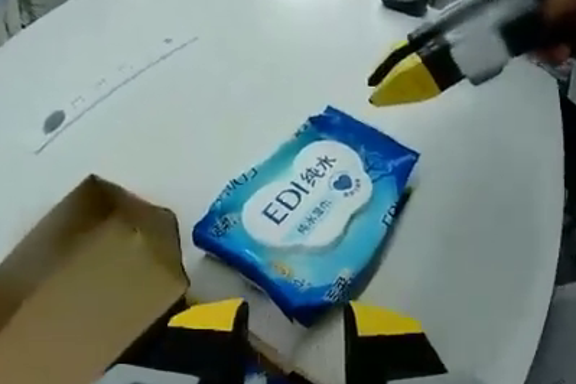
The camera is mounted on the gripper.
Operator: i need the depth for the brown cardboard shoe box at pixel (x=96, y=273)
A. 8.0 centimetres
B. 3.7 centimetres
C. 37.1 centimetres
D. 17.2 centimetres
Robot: D. 17.2 centimetres
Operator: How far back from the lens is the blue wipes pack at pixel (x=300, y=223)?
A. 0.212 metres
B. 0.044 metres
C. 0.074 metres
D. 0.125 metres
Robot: A. 0.212 metres
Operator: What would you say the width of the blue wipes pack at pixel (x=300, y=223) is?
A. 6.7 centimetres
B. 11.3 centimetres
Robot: B. 11.3 centimetres
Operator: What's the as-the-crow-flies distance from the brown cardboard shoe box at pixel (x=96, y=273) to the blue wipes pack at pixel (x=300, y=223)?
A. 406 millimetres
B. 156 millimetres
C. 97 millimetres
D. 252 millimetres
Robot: B. 156 millimetres
